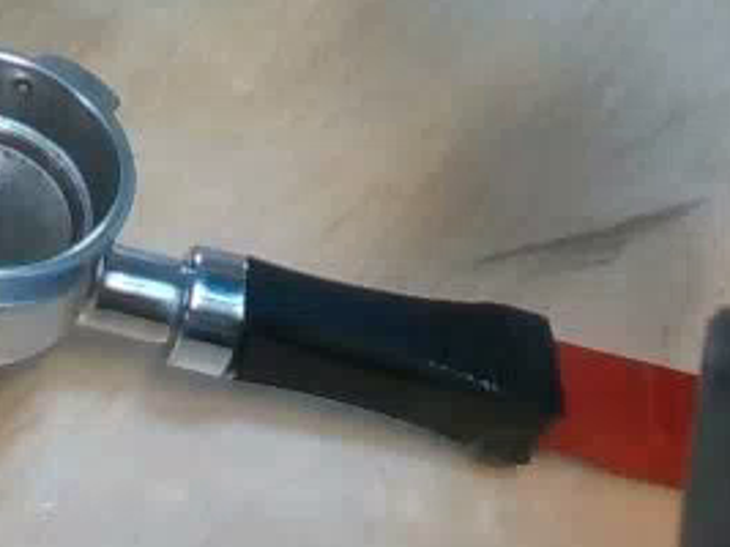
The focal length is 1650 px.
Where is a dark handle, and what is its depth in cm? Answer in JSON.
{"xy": [466, 370], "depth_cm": 34.3}
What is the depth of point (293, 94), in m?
0.431
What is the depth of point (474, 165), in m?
0.422
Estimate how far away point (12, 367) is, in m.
0.361
